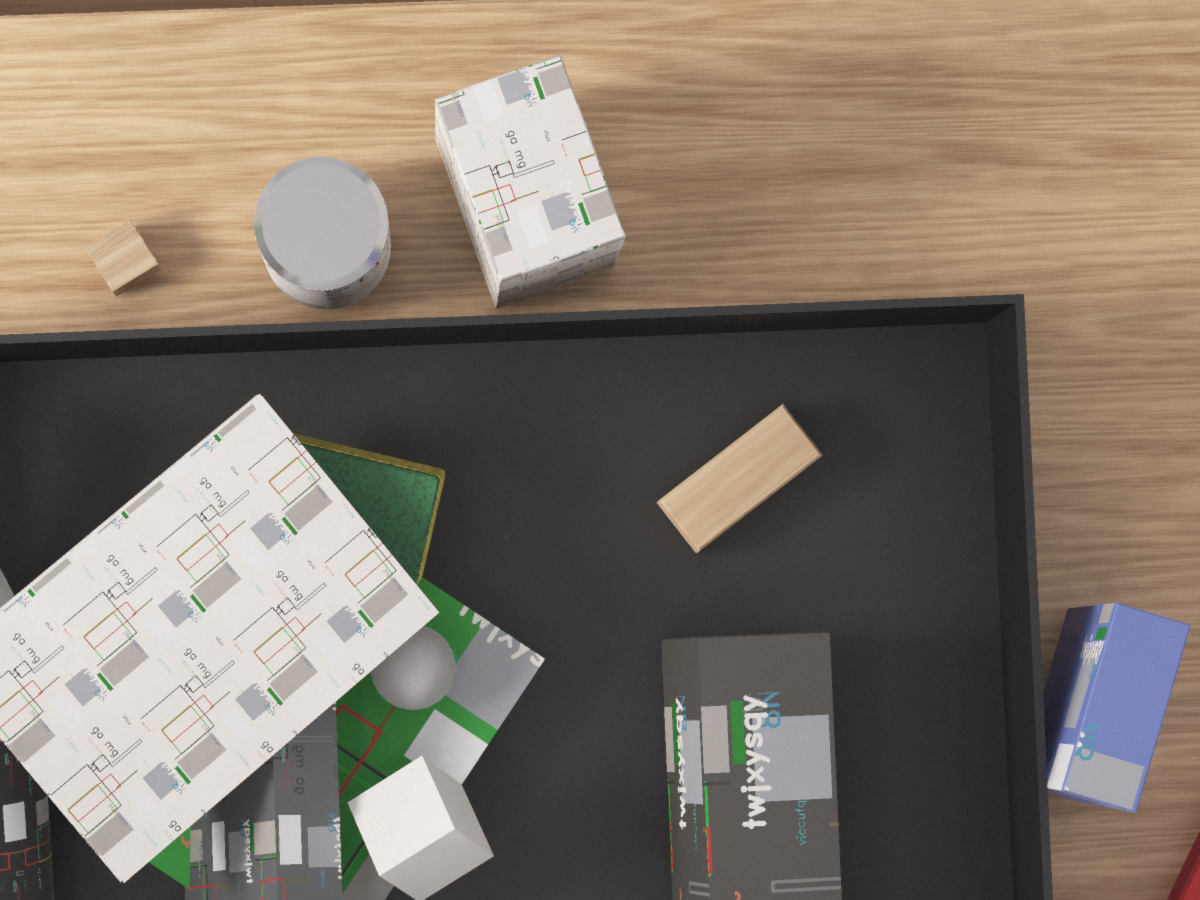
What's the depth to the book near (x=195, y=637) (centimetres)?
215 cm.
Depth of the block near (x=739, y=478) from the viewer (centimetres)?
225 cm.
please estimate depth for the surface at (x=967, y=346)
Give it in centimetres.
229 cm.
